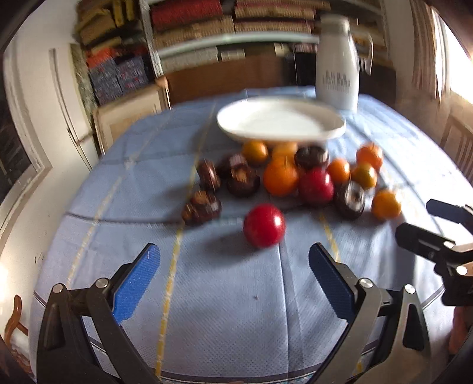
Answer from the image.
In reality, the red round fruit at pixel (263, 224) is 1.5 inches wide.
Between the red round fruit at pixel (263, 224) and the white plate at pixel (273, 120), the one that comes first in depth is the red round fruit.
